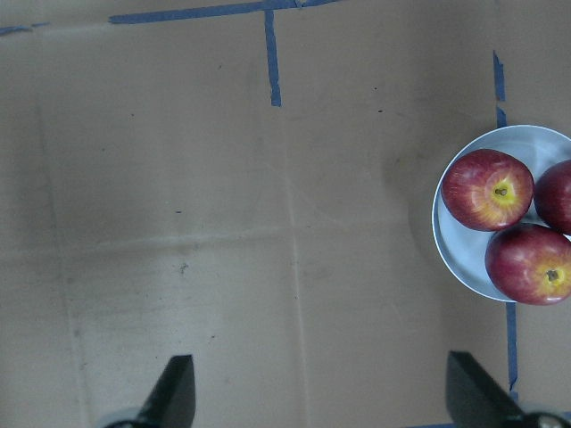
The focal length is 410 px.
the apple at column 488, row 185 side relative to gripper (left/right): Right.
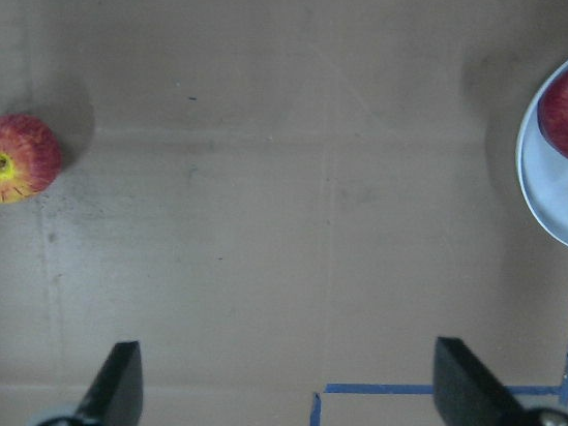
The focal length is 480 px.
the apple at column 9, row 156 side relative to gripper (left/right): Left.
